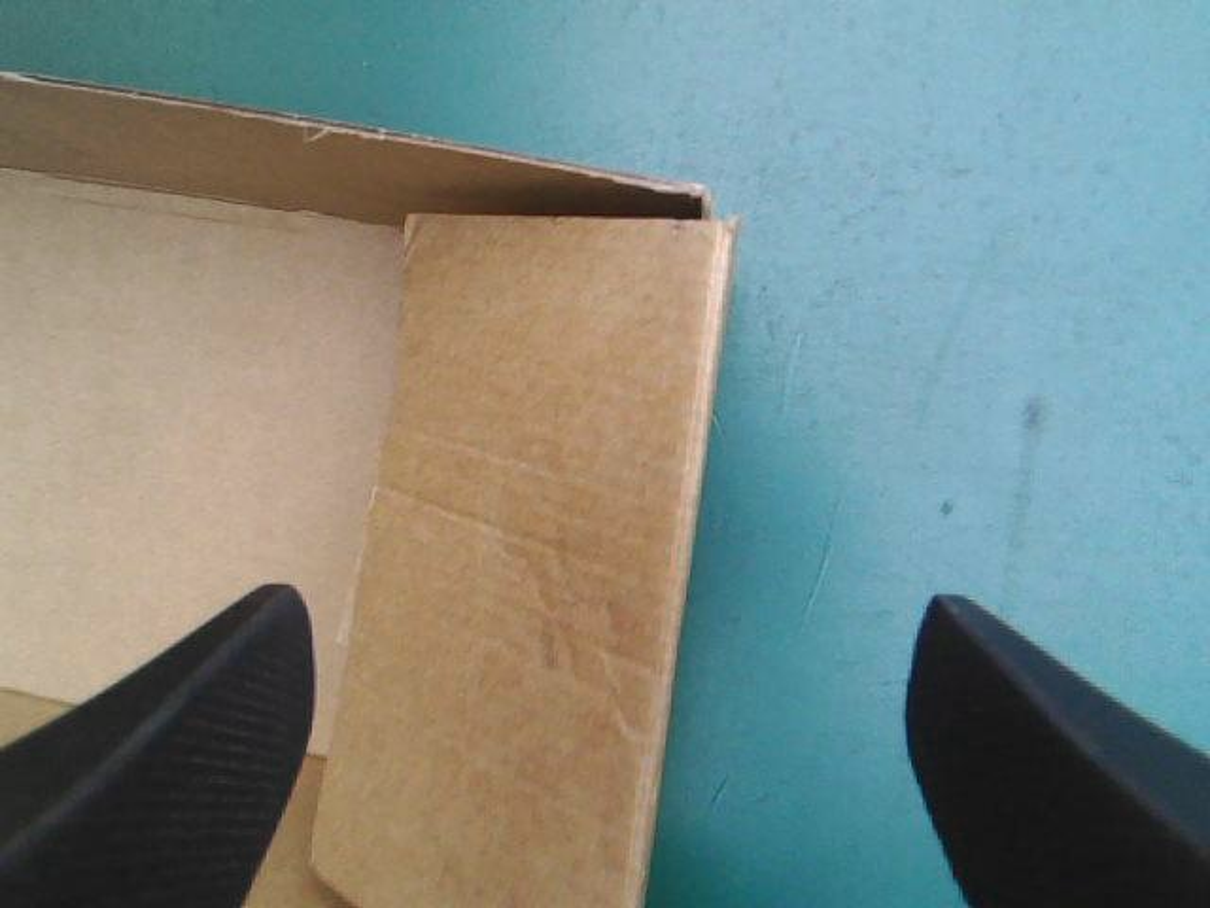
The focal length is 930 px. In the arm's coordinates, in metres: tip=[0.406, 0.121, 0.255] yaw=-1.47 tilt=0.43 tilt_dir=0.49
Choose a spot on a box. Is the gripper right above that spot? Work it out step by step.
Box: at (195, 358)
Spot straight below the gripper: (660, 585)
Gap right in the picture ≈ -0.168 m
Gap up in the picture ≈ 0.052 m
Picture right, in the arm's axes = (cos(yaw), sin(yaw)) = (cos(-1.47), sin(-1.47)) = (0.101, -0.995)
Picture up, in the arm's axes = (-sin(yaw), cos(yaw)) = (0.995, 0.101)
Move = gap right × picture right + gap up × picture up = -0.168 × (0.101, -0.995) + 0.052 × (0.995, 0.101) = (0.035, 0.172) m
Goal = tip + move = (0.406, 0.121) + (0.035, 0.172) = (0.441, 0.293) m
Length of the move = √(0.035² + 0.172²) = 0.176 m
Lined up (within 0.02 m)? 0.176 ≥ 0.02, so no
